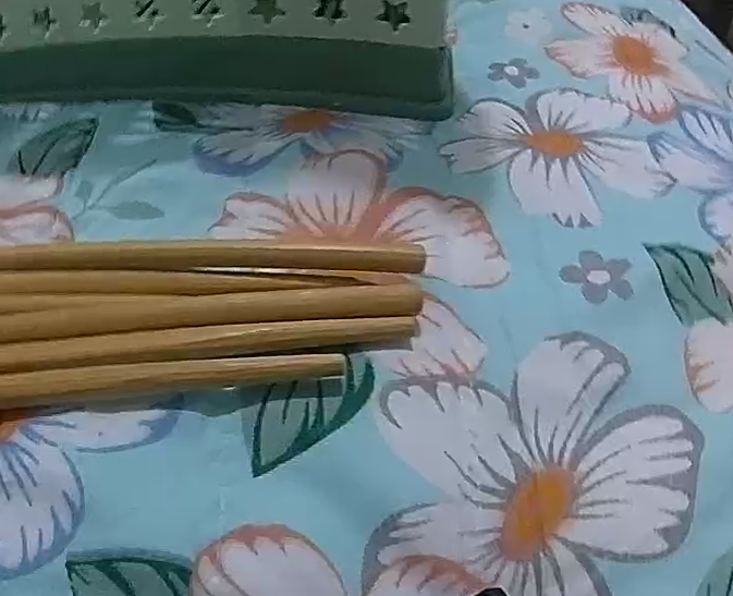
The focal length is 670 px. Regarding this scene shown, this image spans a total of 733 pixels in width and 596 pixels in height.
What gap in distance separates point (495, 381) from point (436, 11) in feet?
0.360

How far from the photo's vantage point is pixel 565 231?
167 mm

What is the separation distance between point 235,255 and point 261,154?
4.5 centimetres

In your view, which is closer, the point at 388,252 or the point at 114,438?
the point at 114,438

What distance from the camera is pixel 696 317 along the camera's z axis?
152 millimetres

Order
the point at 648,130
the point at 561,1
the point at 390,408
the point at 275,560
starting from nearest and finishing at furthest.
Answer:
the point at 275,560 < the point at 390,408 < the point at 648,130 < the point at 561,1

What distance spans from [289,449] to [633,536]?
7.0 cm

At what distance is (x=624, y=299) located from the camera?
15.4 centimetres

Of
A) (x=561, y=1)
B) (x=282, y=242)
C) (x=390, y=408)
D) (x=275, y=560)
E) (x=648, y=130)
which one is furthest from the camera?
(x=561, y=1)

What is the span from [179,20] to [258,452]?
0.138 m

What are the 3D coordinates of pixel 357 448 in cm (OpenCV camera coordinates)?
(-0.1, 2.8, 12.6)

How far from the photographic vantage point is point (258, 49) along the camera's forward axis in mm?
196

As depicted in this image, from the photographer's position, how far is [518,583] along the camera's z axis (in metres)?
0.110

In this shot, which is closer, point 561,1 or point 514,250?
point 514,250

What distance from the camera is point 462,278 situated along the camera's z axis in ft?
0.509

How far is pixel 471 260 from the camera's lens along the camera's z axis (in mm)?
159

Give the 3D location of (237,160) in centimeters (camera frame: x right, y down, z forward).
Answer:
(-3.3, -3.8, 17.9)

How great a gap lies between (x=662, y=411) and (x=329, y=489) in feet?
0.246

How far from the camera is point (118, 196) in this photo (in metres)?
0.168

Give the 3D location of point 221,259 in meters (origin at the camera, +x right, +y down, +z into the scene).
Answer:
(-0.032, -0.009, 0.148)

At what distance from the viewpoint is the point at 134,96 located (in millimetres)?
204

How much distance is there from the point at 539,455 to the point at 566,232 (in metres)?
0.064
